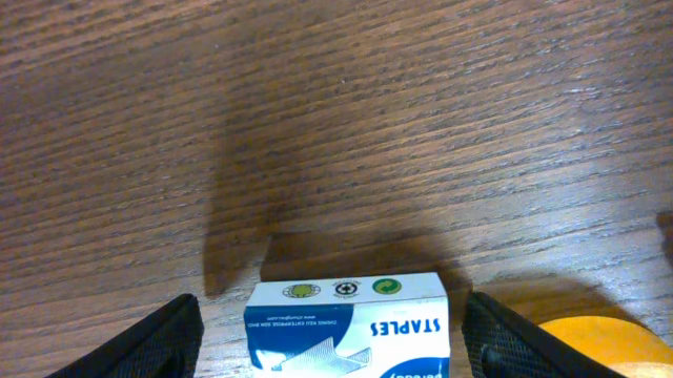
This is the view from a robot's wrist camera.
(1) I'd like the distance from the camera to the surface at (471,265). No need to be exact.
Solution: Approx. 10 centimeters.
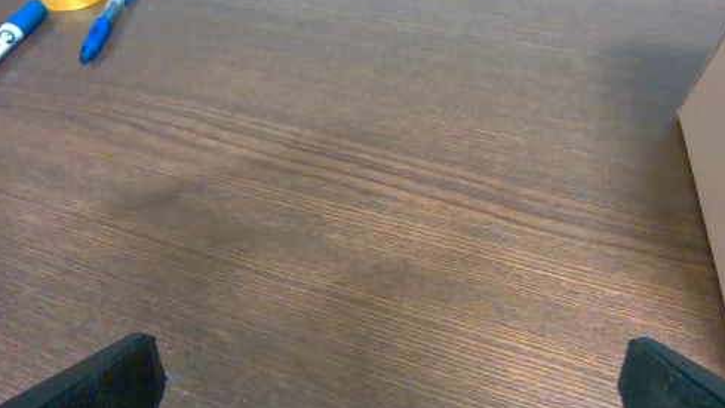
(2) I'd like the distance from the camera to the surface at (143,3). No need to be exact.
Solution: Approx. 44 centimeters.
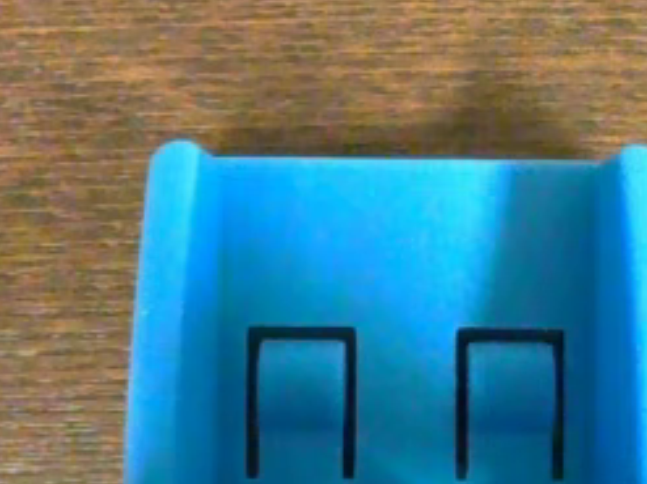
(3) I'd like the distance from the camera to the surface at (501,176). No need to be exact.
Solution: Approx. 9 centimeters.
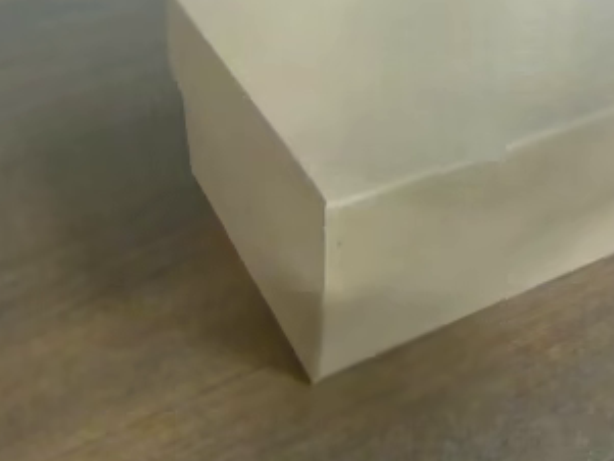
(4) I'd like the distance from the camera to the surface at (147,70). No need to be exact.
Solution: Approx. 39 centimeters.
